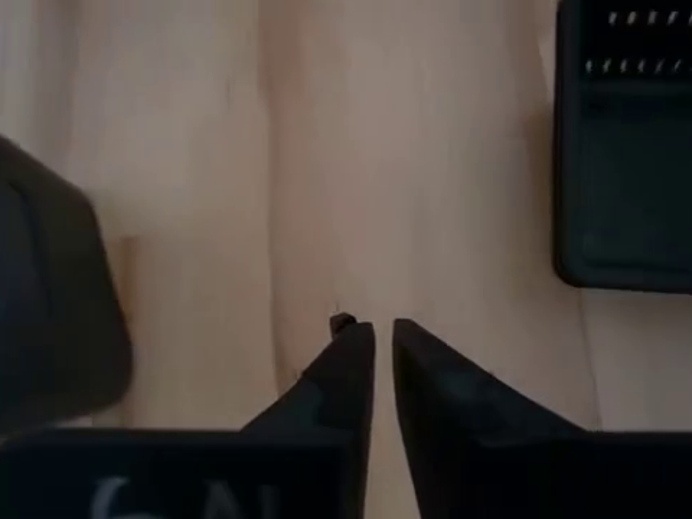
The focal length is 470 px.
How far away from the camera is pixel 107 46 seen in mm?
272

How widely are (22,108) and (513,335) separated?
0.299m

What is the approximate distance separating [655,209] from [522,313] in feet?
0.253

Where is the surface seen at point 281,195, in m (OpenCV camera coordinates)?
(-0.032, -0.033, 0.238)

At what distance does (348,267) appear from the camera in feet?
0.740

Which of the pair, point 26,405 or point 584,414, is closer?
point 26,405

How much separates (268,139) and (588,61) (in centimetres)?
15.5

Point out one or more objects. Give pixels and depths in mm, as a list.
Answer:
- basket (682,143): 213 mm

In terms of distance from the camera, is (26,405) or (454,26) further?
(454,26)

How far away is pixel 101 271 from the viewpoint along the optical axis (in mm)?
233

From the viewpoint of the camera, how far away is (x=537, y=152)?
0.224 meters

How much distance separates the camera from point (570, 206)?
0.516 feet

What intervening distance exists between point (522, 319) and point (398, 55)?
0.147 m

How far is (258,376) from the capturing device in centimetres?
22.1

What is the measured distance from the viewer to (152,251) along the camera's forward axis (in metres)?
0.242

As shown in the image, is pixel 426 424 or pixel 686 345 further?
pixel 686 345

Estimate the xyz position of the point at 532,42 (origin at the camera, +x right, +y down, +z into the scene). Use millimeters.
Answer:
(94, -109, 235)

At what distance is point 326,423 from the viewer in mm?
60
